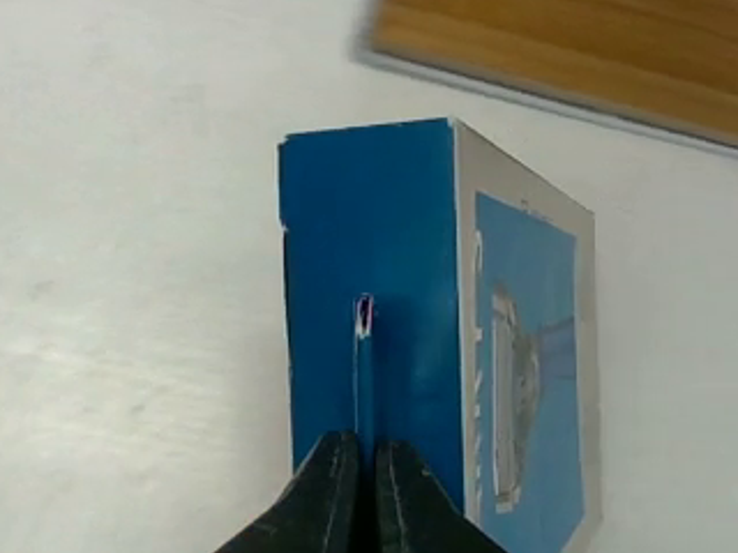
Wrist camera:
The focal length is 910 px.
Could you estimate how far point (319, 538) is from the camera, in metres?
~0.096 metres
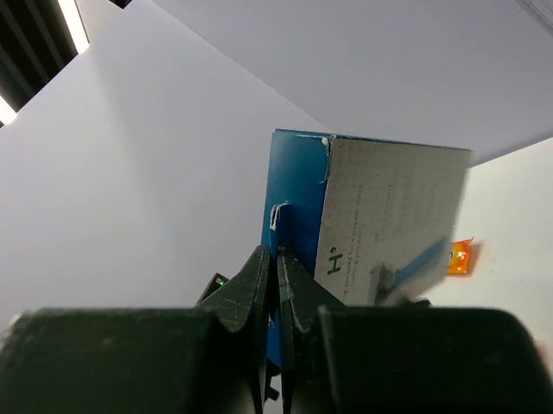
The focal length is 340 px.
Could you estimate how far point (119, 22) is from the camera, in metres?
~0.868 metres
